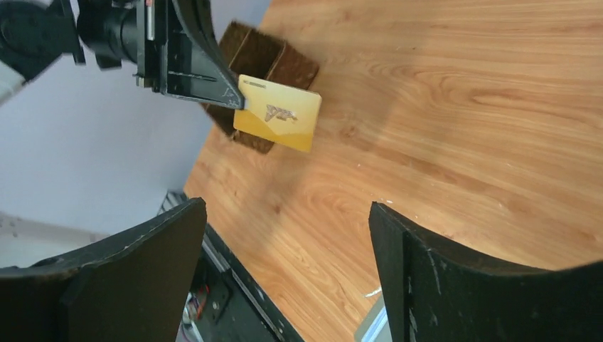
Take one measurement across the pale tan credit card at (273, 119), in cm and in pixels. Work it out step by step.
Real size ≈ 5.3 cm
Edge pixels: (268, 140), (282, 84)
Size in pixels = √((282 − 268)² + (140 − 84)²) = 58 px
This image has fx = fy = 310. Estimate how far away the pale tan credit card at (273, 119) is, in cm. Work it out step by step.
Depth = focal length × real size / size in pixels = 310 × 5.3 / 58 = 28.3 cm
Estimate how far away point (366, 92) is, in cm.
44.5
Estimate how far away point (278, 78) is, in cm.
49.6
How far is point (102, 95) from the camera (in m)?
0.646
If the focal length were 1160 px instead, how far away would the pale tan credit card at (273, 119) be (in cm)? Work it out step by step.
Depth = focal length × real size / size in pixels = 1160 × 5.3 / 58 = 106.0 cm
